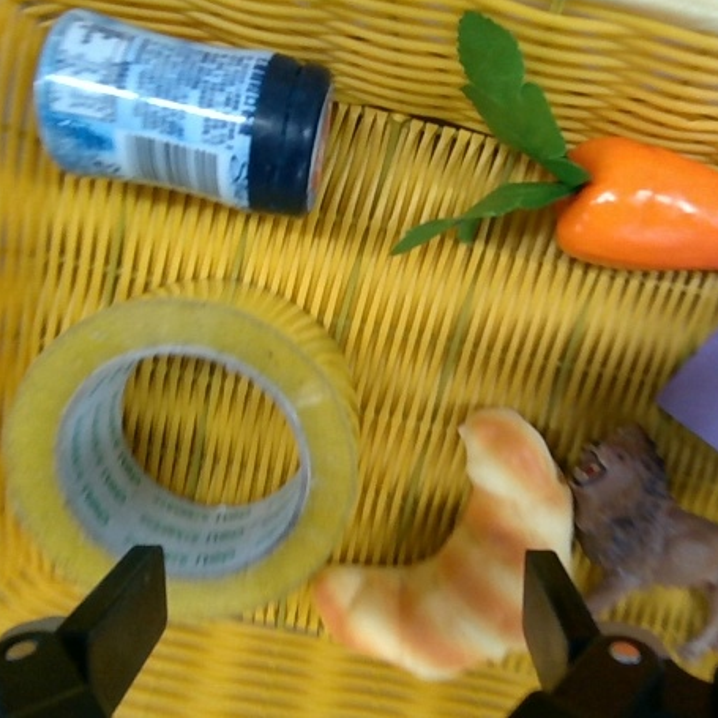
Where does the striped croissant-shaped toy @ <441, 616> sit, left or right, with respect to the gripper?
right
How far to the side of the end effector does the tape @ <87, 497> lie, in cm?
left 9.3 centimetres
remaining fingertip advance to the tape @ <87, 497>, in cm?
4.6 centimetres
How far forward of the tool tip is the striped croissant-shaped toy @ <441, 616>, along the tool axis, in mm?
58 millimetres
